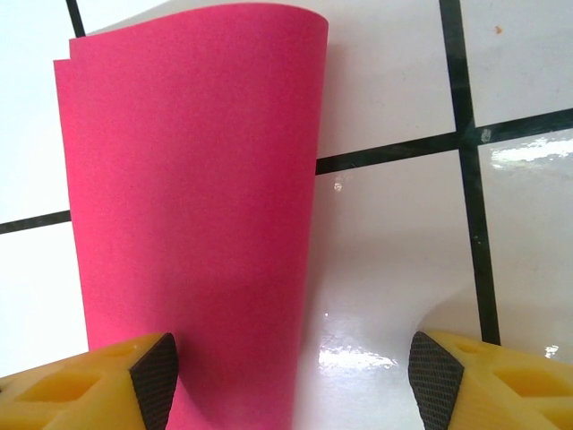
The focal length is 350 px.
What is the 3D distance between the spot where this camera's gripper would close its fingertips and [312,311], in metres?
0.01

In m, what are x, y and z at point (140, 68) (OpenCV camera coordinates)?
(-0.036, -0.037, 0.086)

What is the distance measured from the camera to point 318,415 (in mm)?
105

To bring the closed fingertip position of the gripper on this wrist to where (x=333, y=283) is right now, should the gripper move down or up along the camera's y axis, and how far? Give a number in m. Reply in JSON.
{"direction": "up", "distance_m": 0.017}

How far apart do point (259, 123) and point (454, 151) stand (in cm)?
4.4

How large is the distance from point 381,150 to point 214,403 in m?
0.08

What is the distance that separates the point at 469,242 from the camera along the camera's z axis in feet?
0.27

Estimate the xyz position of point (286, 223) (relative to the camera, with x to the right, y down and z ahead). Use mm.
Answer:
(0, 1, 80)

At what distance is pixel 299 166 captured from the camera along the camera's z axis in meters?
0.08

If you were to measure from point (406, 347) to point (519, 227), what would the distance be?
0.04 meters

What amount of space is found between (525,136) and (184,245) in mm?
81

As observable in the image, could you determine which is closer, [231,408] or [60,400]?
[60,400]

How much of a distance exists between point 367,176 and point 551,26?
46 mm

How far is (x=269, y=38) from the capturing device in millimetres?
71

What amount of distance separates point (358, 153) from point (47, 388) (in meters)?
0.08

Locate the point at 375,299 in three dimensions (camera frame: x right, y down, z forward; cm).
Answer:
(2.3, 2.1, 9.2)

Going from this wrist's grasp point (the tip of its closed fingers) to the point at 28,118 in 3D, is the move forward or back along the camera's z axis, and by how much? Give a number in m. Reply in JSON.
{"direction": "forward", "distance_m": 0.025}

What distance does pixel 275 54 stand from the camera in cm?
7.2

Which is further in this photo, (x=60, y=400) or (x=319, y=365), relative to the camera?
(x=319, y=365)

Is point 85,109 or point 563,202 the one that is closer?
point 563,202

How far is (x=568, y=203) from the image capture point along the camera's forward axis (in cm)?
7.4

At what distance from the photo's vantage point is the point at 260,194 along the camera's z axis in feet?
0.26

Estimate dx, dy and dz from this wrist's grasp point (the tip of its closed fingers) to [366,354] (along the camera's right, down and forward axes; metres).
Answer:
(0.020, 0.002, 0.003)

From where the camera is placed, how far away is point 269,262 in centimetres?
8.1

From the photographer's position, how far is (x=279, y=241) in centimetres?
8.1
